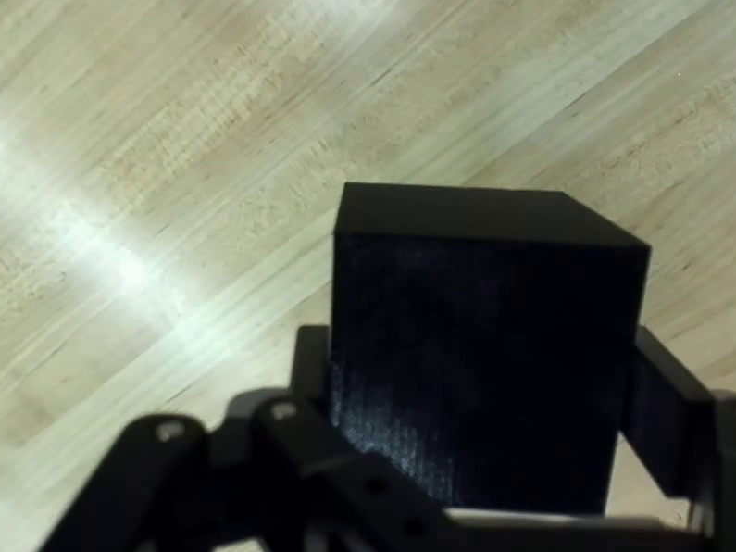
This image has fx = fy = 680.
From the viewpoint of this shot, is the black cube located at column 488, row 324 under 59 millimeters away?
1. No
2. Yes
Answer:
1
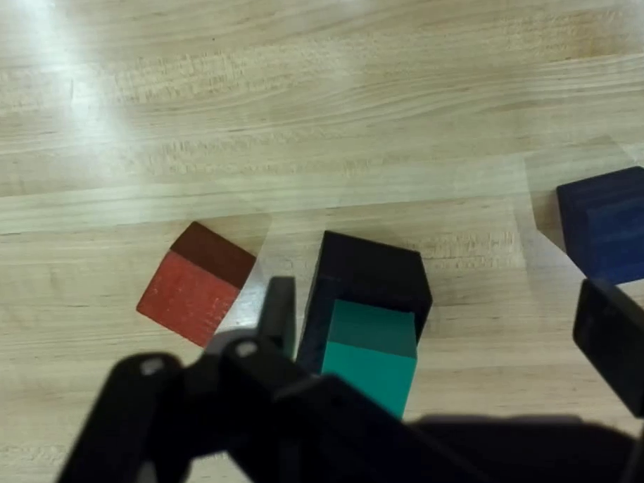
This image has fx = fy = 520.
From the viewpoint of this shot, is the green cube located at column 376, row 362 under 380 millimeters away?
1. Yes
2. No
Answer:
1
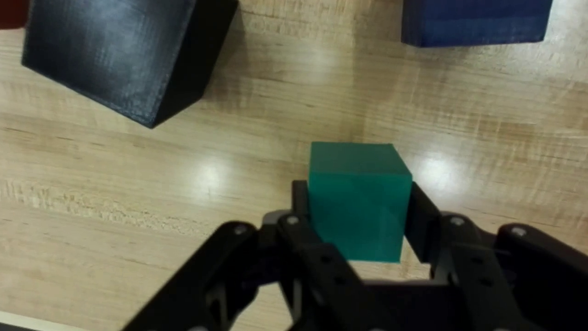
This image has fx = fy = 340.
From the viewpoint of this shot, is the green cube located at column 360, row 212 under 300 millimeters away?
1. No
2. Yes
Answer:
2
